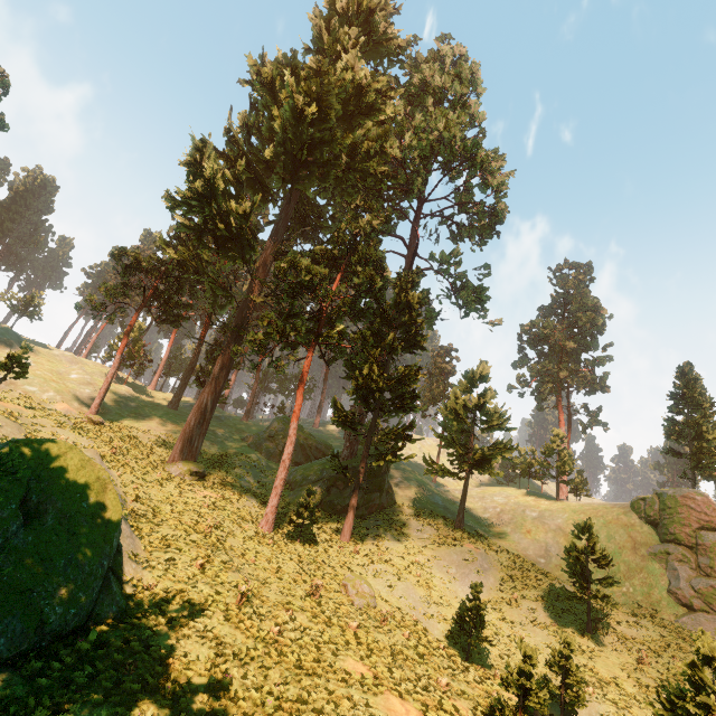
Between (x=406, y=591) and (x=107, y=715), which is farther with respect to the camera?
(x=406, y=591)

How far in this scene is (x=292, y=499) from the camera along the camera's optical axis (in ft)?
104

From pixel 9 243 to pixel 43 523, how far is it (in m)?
83.5

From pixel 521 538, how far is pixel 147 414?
40761 millimetres

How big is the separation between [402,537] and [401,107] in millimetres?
43680

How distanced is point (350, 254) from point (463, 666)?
30.4 meters

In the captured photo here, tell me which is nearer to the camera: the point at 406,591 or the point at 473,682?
the point at 473,682

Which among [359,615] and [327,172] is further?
[327,172]

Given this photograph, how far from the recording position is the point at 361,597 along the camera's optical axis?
18547 mm

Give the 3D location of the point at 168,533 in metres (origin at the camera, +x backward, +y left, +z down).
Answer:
(-17.39, 9.21, 8.51)

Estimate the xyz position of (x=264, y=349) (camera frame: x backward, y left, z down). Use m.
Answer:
(-27.00, 7.05, -0.63)

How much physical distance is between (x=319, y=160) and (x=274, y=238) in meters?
8.37

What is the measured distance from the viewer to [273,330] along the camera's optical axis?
26703mm

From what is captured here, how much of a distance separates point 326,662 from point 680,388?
160 feet

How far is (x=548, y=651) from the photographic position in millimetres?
19562

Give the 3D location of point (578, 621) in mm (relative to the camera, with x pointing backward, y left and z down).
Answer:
(-22203, -13703, 16340)

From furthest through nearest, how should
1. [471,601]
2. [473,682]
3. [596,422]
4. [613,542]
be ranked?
1. [596,422]
2. [613,542]
3. [471,601]
4. [473,682]

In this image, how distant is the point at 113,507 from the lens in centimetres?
1236

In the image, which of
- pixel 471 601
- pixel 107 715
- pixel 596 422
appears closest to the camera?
pixel 107 715

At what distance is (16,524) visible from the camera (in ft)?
32.7

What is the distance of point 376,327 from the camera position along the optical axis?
3092 cm

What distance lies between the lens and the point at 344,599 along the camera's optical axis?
1836 cm

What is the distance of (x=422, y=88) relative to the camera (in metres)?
47.0
